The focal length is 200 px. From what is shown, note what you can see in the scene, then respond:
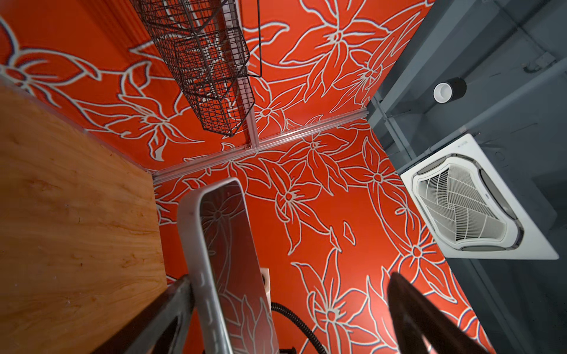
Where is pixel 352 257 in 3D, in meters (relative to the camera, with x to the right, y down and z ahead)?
(0.236, 0.301, 0.734)

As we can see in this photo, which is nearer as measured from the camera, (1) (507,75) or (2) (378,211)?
(2) (378,211)

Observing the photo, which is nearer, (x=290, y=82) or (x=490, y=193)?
(x=290, y=82)

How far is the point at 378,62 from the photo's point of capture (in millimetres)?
676

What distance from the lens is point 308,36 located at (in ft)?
1.610

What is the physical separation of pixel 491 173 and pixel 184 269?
2.119 metres

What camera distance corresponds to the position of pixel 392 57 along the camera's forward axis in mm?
676

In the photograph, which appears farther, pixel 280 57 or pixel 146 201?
pixel 146 201

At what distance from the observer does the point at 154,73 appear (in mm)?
440

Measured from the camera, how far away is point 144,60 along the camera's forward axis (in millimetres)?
408

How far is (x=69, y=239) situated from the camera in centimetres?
35.2

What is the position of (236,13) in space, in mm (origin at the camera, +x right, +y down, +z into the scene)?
(-93, -266, 359)

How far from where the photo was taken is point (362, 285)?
70.5 cm

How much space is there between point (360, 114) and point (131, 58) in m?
0.843

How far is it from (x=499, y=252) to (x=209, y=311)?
7.948 feet

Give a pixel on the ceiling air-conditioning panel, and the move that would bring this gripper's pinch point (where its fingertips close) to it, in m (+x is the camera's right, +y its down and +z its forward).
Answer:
(472, 202), offset (1.589, 0.210, 1.614)

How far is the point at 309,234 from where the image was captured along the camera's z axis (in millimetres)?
753

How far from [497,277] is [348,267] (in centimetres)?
262.4
